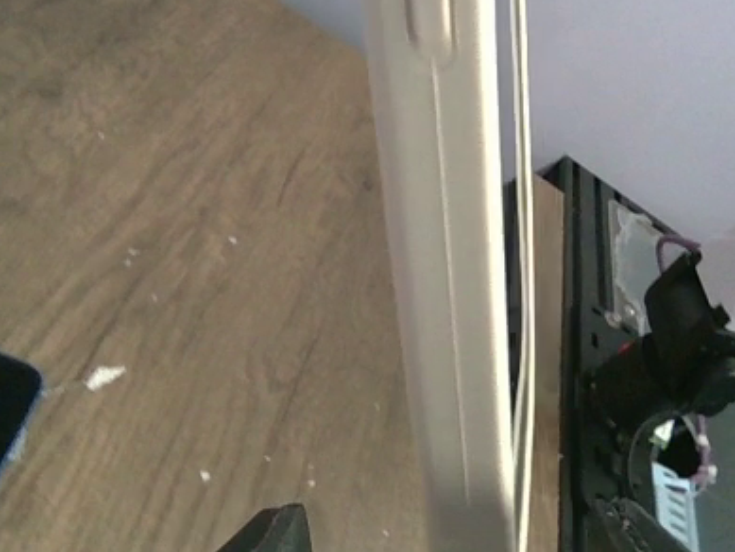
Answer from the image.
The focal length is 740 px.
From where this photo was taken, how far away is the surface at column 632, row 99 in centimeters?

71.8 cm.

What distance separates the surface at column 95, row 301 from the surface at column 121, row 263 in centimeters?

3.0 cm.

Depth comparison between the surface at column 278, row 233 and the surface at column 730, row 57: which is farther?

The surface at column 730, row 57.

Ranking the surface at column 694, row 282 and the surface at column 95, row 301 by distance from the camera, which comes out farther?

The surface at column 694, row 282.

